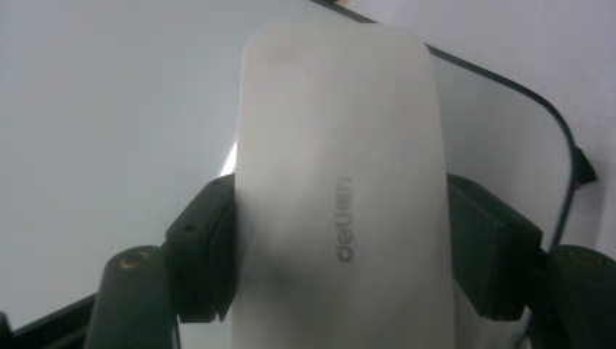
Estimate the distance from the camera to the surface at (x=515, y=44). In m, please.
Roughly 0.199 meters.
depth of the surface at (x=291, y=285)
In m, please.
Roughly 0.080 meters.
distance camera the surface at (x=406, y=41)
In m, please.
Roughly 0.096 meters.
